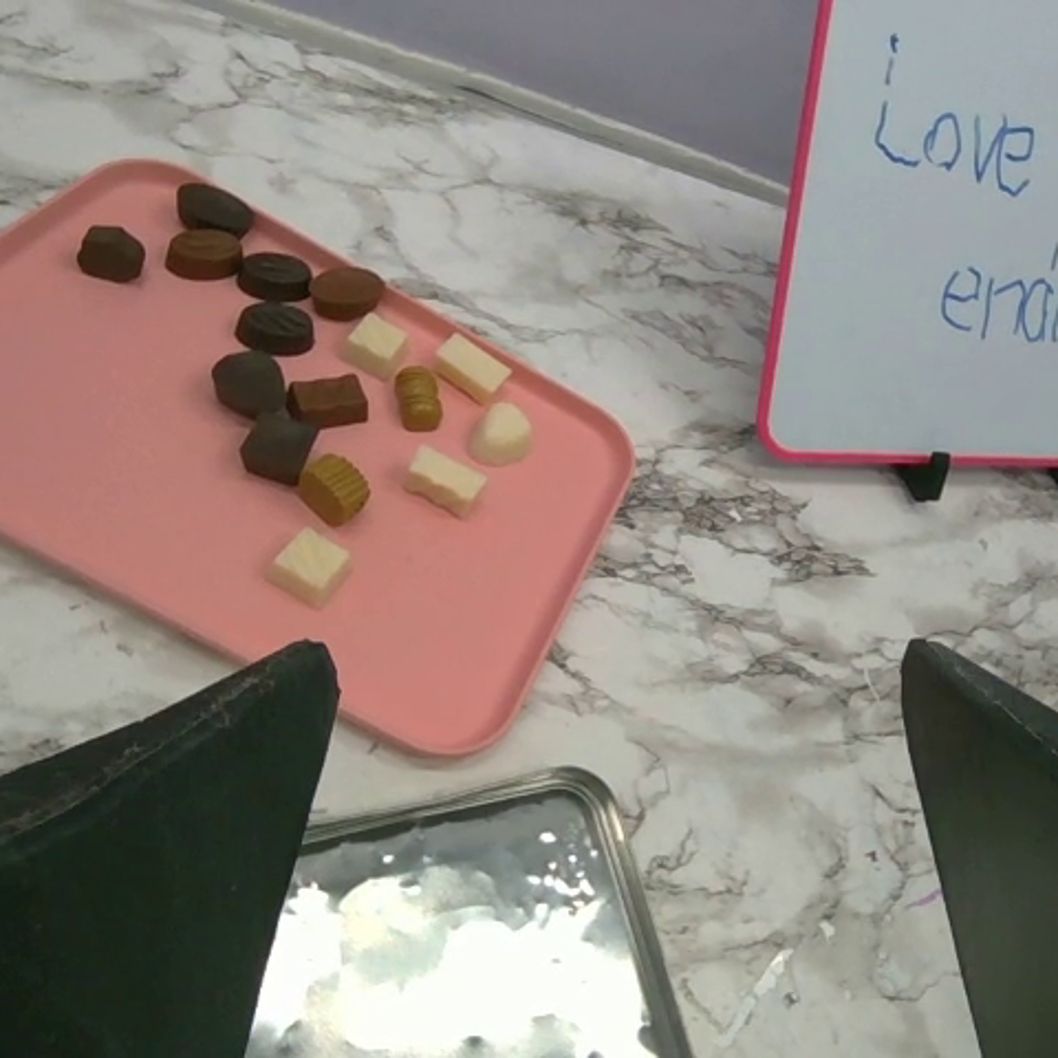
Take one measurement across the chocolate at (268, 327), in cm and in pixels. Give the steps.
Actual size: about 3.4 cm
Edges: (239, 320), (312, 338)
Apparent size = sqrt((312 - 239)^2 + (338 - 320)^2) = 75 px
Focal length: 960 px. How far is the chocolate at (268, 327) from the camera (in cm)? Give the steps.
Depth = focal length * actual size / apparent size = 960 * 3.4 / 75 = 43.5 cm
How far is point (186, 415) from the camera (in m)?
0.427
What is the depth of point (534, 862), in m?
0.387
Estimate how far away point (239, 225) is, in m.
0.482
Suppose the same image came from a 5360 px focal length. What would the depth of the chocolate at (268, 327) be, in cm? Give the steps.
Depth = focal length * actual size / apparent size = 5360 * 3.4 / 75 = 243.0 cm
